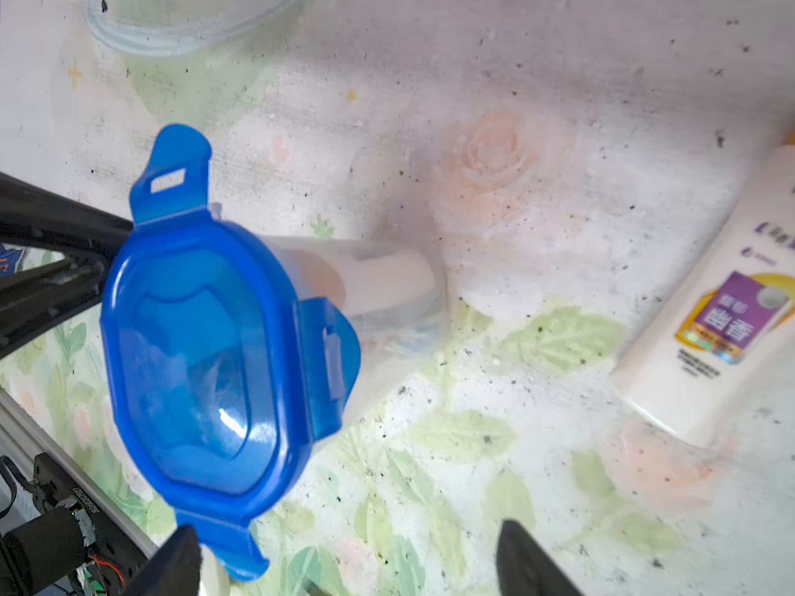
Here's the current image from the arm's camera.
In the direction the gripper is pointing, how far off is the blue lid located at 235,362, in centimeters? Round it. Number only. 3
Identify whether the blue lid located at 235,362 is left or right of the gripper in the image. left
